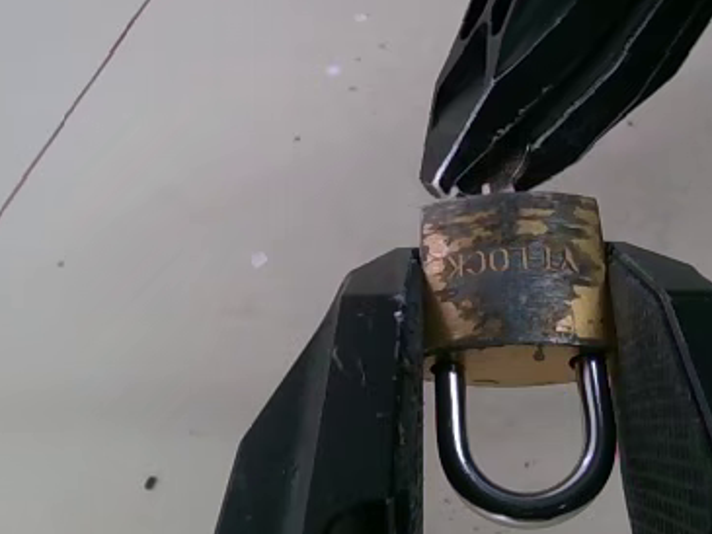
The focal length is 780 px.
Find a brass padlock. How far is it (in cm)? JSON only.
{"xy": [519, 310], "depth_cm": 9.0}
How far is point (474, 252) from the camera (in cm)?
9.5
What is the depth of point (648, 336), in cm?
7.9
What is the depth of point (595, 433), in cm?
8.8
